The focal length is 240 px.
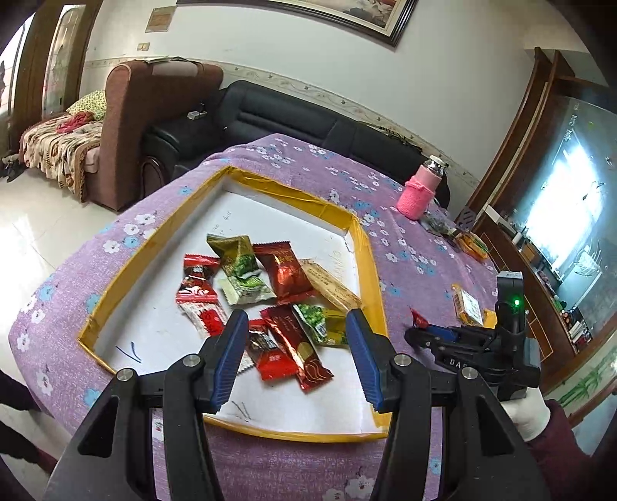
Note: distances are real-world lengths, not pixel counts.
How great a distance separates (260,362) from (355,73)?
188.5 centimetres

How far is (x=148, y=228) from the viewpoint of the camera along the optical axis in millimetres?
230

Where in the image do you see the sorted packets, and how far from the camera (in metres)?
[283, 272], 0.231 metres

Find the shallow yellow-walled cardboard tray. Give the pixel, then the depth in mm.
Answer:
(372, 270), 273 mm

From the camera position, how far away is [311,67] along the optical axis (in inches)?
53.72

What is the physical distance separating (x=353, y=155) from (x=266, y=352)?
1.539 meters

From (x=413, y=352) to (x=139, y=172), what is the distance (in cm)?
156.5

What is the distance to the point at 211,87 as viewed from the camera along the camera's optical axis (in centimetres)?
136.5

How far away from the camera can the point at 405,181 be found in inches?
59.95

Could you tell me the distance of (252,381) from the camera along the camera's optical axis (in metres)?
0.165

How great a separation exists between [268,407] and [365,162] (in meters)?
1.595

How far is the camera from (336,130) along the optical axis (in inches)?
55.54

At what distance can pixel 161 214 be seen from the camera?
254 millimetres

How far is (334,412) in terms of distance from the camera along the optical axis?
16.6 centimetres

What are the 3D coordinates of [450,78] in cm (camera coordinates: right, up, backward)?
(118.8, 135.1, -116.8)

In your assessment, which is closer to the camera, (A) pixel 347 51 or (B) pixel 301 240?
(B) pixel 301 240

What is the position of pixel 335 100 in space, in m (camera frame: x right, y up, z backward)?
(0.288, 1.132, -1.495)

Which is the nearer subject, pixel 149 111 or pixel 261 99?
pixel 149 111

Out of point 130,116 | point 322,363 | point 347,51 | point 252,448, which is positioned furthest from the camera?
point 347,51
